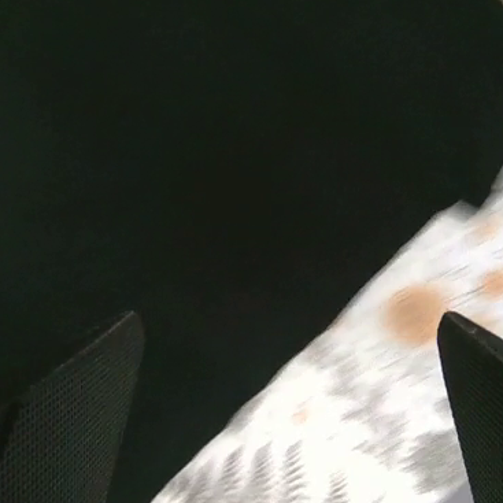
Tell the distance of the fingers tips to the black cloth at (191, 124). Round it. About 7 inches.
